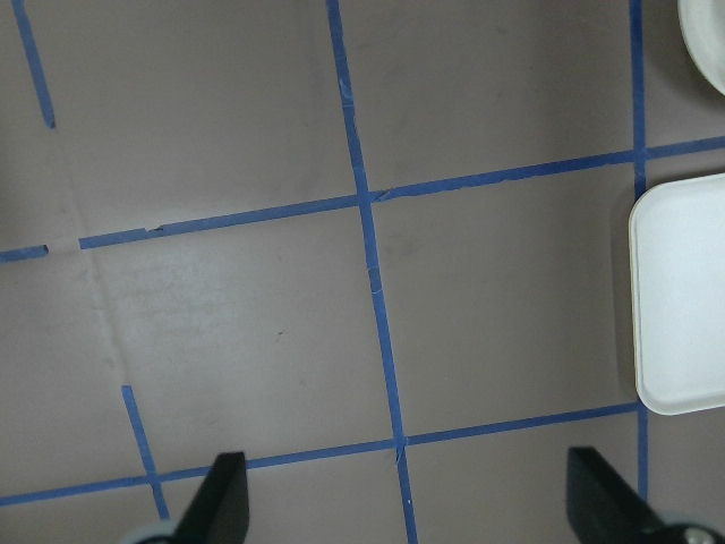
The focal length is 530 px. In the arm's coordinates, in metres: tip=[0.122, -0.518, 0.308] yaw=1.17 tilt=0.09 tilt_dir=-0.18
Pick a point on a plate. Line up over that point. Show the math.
Plate: at (677, 218)
Where the gripper would land: (373, 270)
Error right in the image ~ 0.267 m
Error up in the image ~ 0.041 m
Image right, in the arm's axes = (cos(yaw), sin(yaw)) = (cos(1.17), sin(1.17)) = (0.390, 0.921)
Image up, in the arm's axes = (-sin(yaw), cos(yaw)) = (-0.921, 0.390)
Move = error right * image right + error up * image up = 0.267 * (0.390, 0.921) + 0.041 * (-0.921, 0.390) = (0.066, 0.262) m
Target = tip + move = (0.122, -0.518) + (0.066, 0.262) = (0.188, -0.256) m
Distance to move = sqrt(0.066**2 + 0.262**2) = 0.270 m
Lined up already (within 0.02 m)? 0.270 >= 0.02, so no
